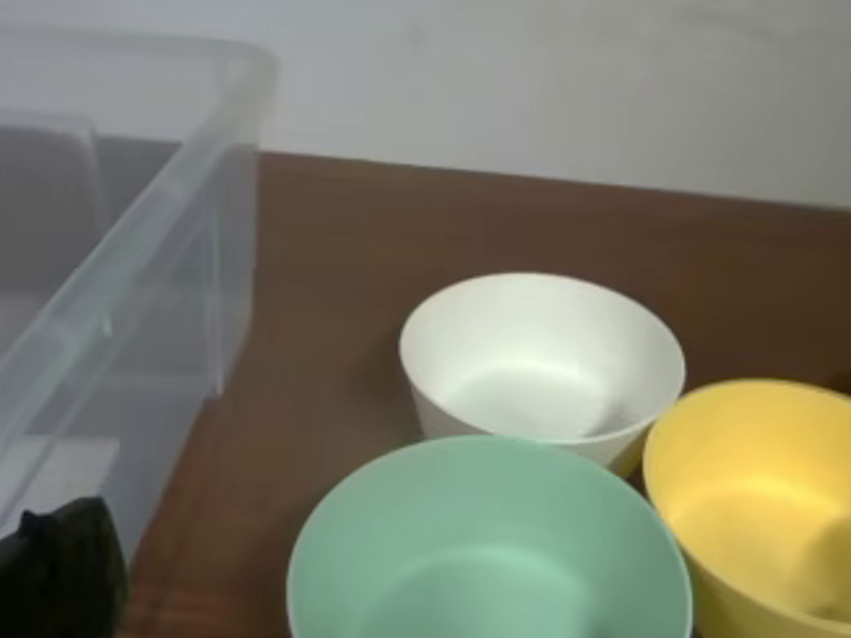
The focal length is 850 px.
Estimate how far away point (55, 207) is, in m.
0.416
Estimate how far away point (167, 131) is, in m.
0.407
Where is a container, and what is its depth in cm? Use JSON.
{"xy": [487, 574], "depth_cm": 30.1}
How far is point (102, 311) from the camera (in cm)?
21.3
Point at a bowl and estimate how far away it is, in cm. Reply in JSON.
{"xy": [545, 363], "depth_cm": 41.2}
